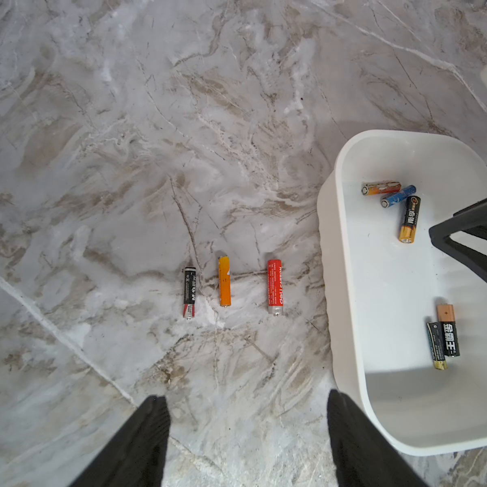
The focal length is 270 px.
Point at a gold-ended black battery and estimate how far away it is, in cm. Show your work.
Location: (414, 201)
Edges: (406, 242), (414, 195)
Size in pixels = sqrt((414 - 406)^2 + (242 - 195)^2) = 48 px
Physical size ≈ 5.1 cm
Depth = focal length * physical size / size in pixels = 270 * 5.1 / 48 = 28.7 cm
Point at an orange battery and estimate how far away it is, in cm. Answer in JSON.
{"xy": [225, 279], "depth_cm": 24.7}
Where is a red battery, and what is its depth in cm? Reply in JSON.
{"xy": [273, 266], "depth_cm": 25.6}
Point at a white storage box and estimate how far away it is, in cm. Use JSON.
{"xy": [436, 411], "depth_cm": 25.5}
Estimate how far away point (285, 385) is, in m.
0.249
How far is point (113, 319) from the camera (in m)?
0.232
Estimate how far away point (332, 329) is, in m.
0.246
